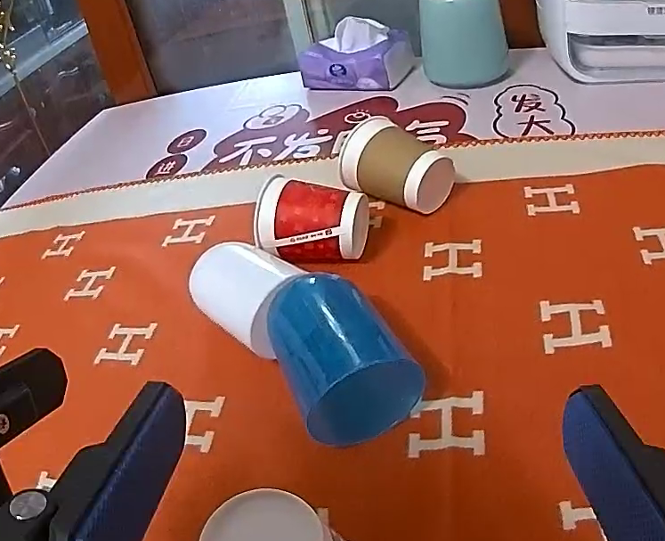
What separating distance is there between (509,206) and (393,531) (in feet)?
0.989

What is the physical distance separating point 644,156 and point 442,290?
0.271 metres

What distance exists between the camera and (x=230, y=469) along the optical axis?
1.078 feet

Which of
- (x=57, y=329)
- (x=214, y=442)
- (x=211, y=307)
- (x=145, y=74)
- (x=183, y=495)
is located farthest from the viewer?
(x=145, y=74)

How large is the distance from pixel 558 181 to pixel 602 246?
100 mm

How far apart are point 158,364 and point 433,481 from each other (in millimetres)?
233

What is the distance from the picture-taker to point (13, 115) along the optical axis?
4.005 ft

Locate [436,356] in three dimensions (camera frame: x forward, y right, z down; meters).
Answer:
(0.361, 0.070, 0.058)

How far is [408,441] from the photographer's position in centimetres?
31.7

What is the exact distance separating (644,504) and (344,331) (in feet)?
0.806

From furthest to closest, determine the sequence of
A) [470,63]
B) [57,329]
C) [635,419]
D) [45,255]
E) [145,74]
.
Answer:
[145,74]
[470,63]
[45,255]
[57,329]
[635,419]

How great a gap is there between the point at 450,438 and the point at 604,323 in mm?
137

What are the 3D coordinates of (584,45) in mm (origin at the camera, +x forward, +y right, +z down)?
(584, 309, -279)

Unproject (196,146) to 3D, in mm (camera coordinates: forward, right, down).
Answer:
(710, -185, -165)

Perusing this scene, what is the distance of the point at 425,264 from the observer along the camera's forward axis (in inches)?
17.00

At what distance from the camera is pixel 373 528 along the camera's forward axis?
10.99 inches

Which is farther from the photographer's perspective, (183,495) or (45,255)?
(45,255)

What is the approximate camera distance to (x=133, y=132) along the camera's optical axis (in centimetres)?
81.0

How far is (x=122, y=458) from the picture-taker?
8.8 centimetres

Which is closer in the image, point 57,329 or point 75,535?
point 75,535

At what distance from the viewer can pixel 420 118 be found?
63.1 centimetres

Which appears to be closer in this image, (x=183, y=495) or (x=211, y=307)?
(x=183, y=495)

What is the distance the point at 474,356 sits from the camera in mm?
352
